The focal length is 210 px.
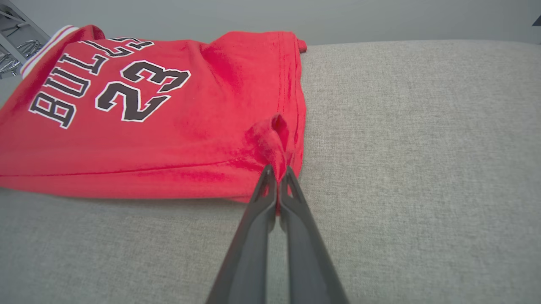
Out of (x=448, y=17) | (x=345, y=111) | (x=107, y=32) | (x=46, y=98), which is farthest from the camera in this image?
(x=107, y=32)

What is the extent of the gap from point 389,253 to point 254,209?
0.101m

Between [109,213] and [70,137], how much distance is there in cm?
9.5

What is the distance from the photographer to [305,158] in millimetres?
164

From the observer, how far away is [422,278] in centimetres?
11.7

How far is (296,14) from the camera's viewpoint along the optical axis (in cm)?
38.5

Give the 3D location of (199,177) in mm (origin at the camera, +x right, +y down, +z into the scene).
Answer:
(-51, 20, 152)

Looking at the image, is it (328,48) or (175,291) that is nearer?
(175,291)

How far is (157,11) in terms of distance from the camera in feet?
1.424

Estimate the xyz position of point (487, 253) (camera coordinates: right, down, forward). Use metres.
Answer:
(0.130, 0.062, 0.118)

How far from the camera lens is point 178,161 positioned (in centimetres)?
16.3

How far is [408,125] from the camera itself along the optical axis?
0.167 m

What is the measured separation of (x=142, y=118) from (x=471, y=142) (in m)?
0.280

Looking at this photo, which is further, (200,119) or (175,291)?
(200,119)

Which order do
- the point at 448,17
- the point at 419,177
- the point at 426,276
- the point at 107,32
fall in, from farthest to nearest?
the point at 107,32 > the point at 448,17 > the point at 419,177 > the point at 426,276

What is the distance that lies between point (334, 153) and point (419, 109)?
0.085m

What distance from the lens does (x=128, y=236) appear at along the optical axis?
152 mm

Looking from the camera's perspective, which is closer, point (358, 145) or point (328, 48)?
point (358, 145)

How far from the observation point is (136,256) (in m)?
0.145

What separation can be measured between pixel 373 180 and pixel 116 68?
29.2cm

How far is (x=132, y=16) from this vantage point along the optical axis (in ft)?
1.493

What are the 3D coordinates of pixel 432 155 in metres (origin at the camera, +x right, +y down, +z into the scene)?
(0.119, 0.003, 0.151)

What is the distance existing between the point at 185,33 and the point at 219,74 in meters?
0.340
